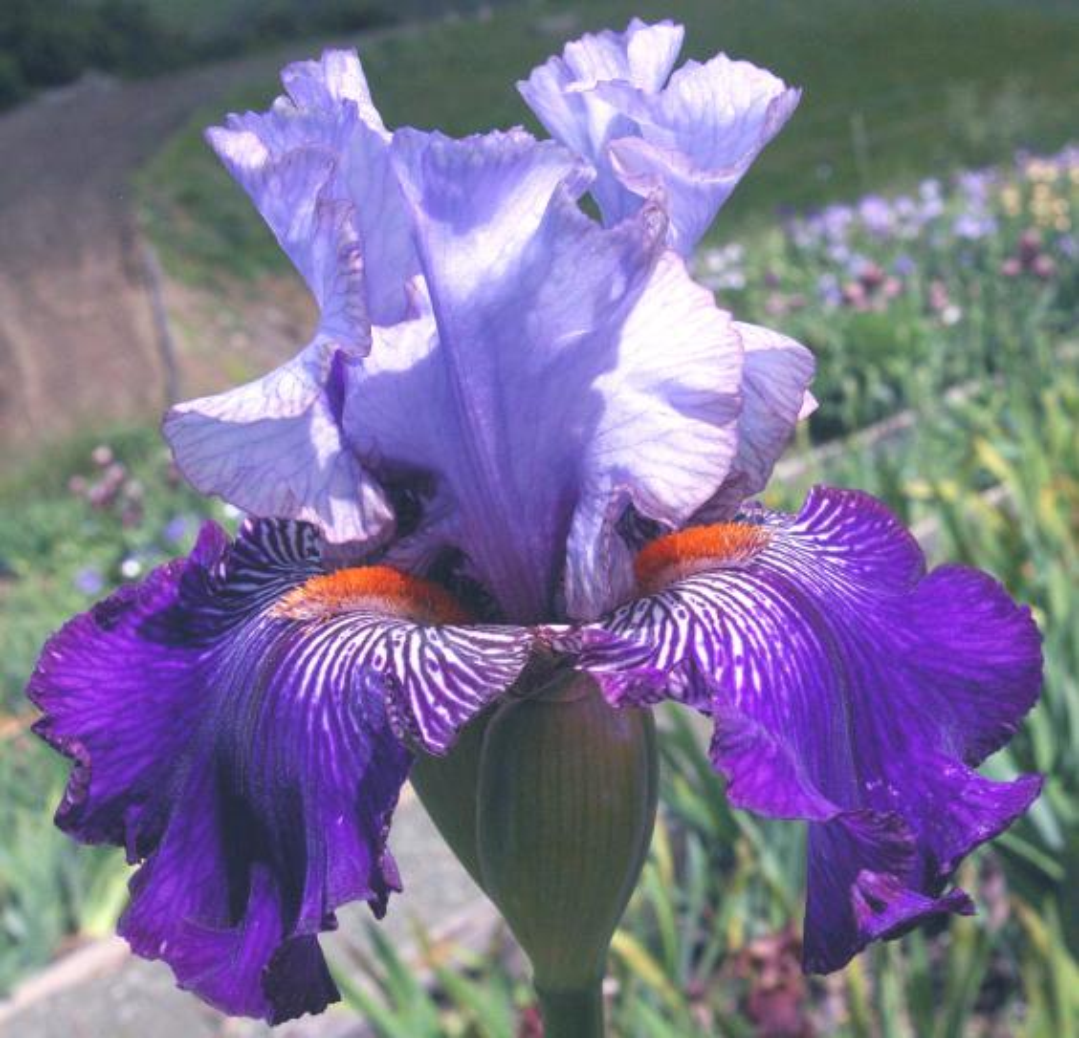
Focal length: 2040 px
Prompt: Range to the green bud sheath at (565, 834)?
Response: 27.9cm or so.

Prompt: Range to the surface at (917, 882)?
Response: 27.0cm or so.

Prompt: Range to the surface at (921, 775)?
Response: 27.4cm or so.

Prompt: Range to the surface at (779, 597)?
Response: 27.8cm or so.

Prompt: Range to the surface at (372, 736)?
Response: 26.2cm or so.

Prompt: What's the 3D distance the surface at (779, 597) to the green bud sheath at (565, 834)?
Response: It comes to 4.4cm.

